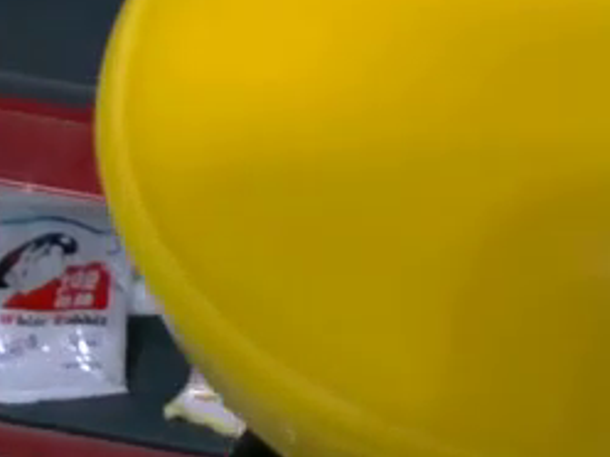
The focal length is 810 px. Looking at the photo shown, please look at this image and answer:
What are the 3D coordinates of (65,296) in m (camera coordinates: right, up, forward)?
(-0.202, -0.062, 0.772)

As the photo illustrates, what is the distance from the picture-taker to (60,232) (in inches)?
31.44

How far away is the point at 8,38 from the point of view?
398 mm

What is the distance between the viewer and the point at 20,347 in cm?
76.5

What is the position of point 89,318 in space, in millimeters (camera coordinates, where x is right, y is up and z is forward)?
(-180, -81, 763)

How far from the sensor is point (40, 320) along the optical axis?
0.768m

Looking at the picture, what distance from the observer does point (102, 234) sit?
2.617 feet

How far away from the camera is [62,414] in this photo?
0.753 m

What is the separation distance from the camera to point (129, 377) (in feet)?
2.503

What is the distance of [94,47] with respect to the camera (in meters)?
0.388

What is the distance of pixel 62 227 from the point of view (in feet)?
2.625
